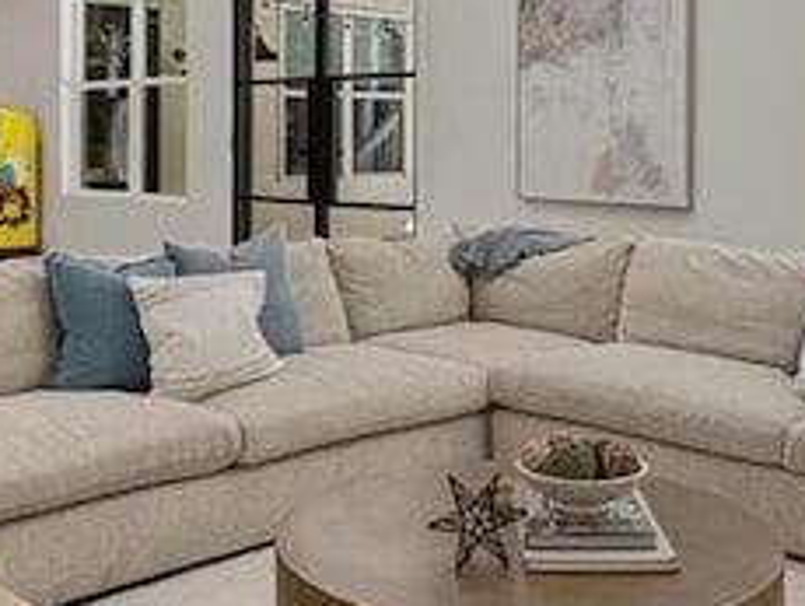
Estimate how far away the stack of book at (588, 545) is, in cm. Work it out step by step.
Opposite edges: (517, 549), (675, 550)
True size ≈ 33.0 cm
Size in pixels = sqrt((675 - 517)^2 + (550 - 549)^2) = 158 px
Focal length ≈ 1250 px
Distance from the camera = focal length * true size / size in pixels = 1250 * 33.0 / 158 = 261.1 cm
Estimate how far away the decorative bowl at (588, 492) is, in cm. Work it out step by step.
Opposite edges: (513, 472), (648, 473)
True size ≈ 28.3 cm
Size in pixels = sqrt((648 - 513)^2 + (473 - 472)^2) = 135 px
Distance from the camera = focal length * true size / size in pixels = 1250 * 28.3 / 135 = 262.0 cm
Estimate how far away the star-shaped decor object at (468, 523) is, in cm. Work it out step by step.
Opposite edges: (459, 474), (459, 575)
True size ≈ 21.7 cm
Size in pixels = 575 - 474 = 101 px
Distance from the camera = focal length * true size / size in pixels = 1250 * 21.7 / 101 = 268.6 cm
